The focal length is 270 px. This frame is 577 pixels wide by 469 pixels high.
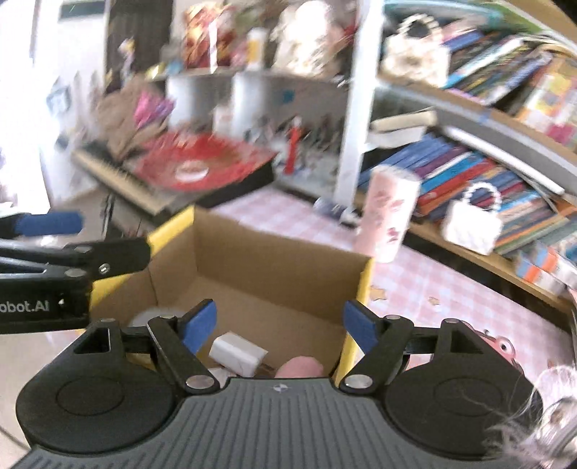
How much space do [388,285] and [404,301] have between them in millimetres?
40

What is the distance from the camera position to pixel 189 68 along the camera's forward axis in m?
0.735

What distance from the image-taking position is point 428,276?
0.455 metres

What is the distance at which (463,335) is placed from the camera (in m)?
0.071

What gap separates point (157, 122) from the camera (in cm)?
92.1

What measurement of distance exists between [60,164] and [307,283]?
2.559m

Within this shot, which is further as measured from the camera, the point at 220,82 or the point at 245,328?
the point at 220,82

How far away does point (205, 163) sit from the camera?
65.4cm

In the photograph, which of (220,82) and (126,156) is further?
(220,82)

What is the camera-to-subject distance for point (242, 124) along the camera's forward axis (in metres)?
0.816

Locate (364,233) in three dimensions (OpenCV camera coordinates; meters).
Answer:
(0.155, -0.011, 0.473)

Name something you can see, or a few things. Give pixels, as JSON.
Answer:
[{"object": "small white charger", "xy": [236, 352]}]

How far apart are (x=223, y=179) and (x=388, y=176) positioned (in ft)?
1.201

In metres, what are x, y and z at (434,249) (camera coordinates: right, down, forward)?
(0.339, 0.022, 0.515)

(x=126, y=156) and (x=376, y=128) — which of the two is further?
(x=126, y=156)

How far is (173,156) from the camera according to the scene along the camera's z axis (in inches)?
26.89

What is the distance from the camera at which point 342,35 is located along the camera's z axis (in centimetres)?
48.3

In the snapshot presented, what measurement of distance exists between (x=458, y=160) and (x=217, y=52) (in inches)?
29.93
